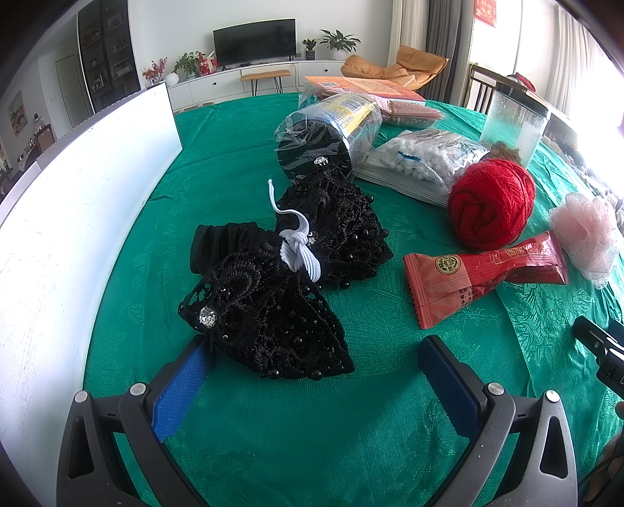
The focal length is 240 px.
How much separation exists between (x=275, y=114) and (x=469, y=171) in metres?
0.291

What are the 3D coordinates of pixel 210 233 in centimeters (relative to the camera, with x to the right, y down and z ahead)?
(-5.6, -1.9, 12.0)

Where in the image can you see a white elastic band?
(298, 254)

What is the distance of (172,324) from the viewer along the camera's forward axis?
0.380ft

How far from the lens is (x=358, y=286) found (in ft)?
0.429

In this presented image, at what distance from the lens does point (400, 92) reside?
1.151 ft

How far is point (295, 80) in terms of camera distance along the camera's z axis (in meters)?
1.986

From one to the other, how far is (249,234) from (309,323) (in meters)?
0.052

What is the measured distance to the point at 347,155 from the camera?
0.473 feet

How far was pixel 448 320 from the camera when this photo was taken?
0.117 meters

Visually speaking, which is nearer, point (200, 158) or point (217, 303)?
point (217, 303)

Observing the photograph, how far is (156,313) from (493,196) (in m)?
0.216

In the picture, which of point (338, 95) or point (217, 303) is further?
point (338, 95)

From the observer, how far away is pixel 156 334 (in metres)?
0.111

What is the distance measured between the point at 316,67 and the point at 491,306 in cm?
279.2

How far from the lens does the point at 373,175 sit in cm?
18.0

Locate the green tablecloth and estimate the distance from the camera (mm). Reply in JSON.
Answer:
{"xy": [241, 436], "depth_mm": 84}

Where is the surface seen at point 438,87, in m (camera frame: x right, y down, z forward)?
(1.279, -1.890, 1.729)
